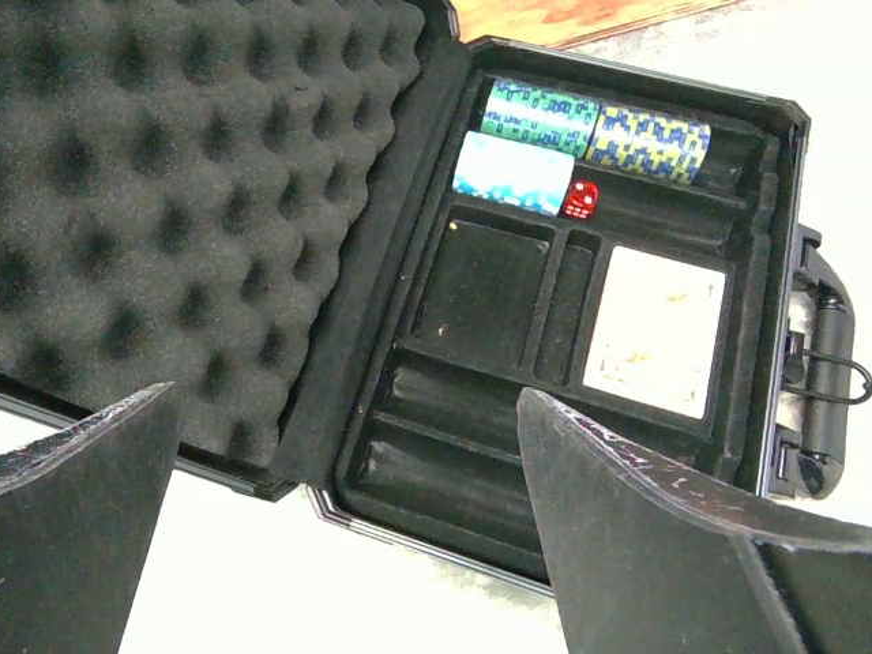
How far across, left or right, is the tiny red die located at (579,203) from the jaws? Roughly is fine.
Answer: Right 14 centimeters
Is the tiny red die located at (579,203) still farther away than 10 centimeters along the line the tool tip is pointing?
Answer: Yep
